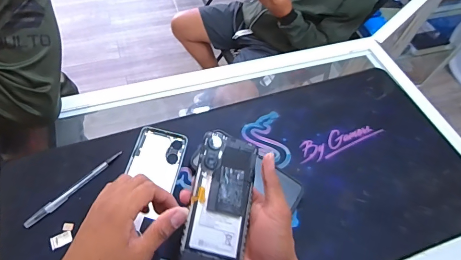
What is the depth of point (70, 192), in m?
0.485
